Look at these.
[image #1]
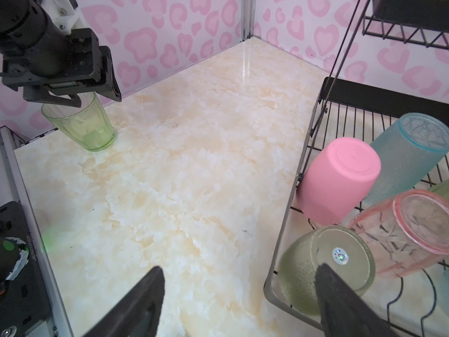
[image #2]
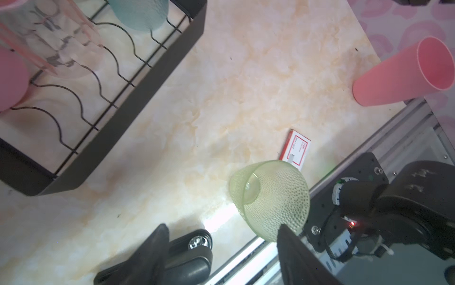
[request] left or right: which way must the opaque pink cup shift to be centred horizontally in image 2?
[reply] left
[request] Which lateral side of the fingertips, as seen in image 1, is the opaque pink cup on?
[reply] right
